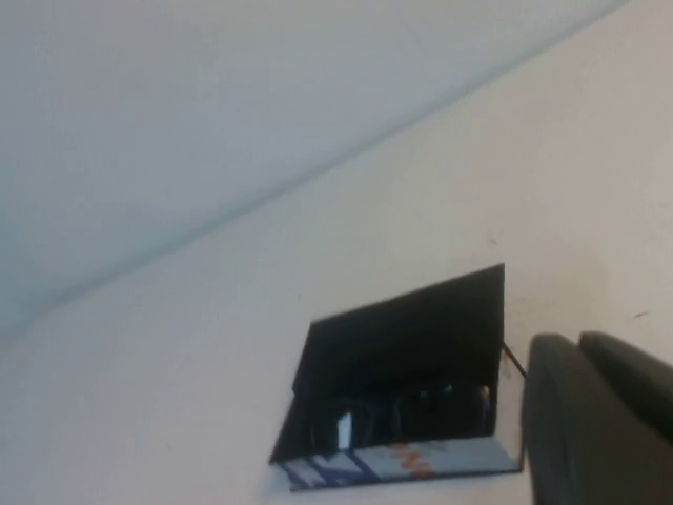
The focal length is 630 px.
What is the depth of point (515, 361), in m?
0.386
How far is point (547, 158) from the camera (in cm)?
55.9
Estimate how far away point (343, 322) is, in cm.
47.9
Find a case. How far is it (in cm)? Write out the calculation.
Position in the image: (405, 337)
Endpoints: (386, 301), (402, 480)
Span in the image = sqrt((402 - 386)^2 + (480 - 301)^2) = 180 px
Physical span ≈ 12.5 cm
Depth = focal length * physical span / span in the image = 630 * 12.5 / 180 = 43.8 cm
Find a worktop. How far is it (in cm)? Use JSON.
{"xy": [190, 348], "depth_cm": 69.9}
